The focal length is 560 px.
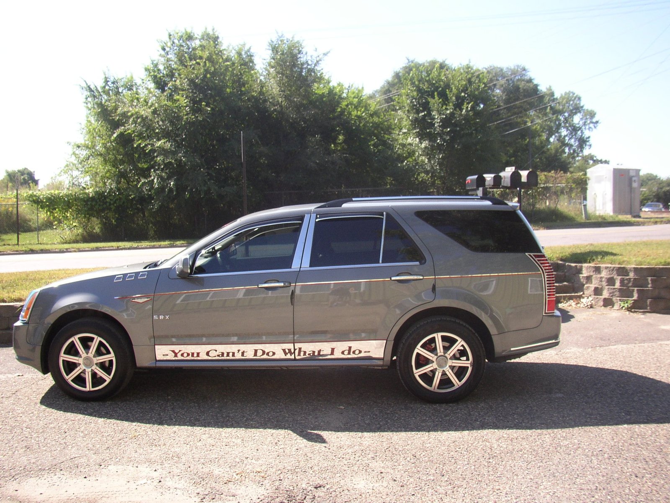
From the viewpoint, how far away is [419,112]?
31875 mm

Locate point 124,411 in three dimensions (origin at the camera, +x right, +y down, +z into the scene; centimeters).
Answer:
(-183, 139, 486)

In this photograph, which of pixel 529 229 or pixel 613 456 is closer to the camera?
pixel 613 456

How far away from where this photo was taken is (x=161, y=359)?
5016 mm

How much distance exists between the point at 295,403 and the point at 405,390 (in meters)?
1.08

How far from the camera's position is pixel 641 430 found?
169 inches

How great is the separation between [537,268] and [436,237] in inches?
37.3

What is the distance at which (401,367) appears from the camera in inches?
192

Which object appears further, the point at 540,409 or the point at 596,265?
the point at 596,265

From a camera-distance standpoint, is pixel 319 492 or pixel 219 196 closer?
pixel 319 492

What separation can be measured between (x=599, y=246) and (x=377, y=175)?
1984cm

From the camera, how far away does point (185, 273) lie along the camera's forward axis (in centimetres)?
494

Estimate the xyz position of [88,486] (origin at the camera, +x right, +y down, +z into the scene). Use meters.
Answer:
(-1.56, 1.48, 3.53)

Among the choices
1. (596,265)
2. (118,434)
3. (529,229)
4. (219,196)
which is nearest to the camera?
(118,434)

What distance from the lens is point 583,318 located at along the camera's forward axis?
814 centimetres

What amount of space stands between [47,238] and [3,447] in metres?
27.6

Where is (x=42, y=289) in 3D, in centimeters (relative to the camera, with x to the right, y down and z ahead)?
(-273, 36, 522)

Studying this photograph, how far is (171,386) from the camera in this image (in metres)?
5.57

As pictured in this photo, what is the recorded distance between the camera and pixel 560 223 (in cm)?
2975

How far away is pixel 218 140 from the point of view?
26.8m

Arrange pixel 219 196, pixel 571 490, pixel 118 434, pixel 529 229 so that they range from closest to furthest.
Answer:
pixel 571 490, pixel 118 434, pixel 529 229, pixel 219 196

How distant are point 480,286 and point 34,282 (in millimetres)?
7941

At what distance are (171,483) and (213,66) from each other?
25671 mm
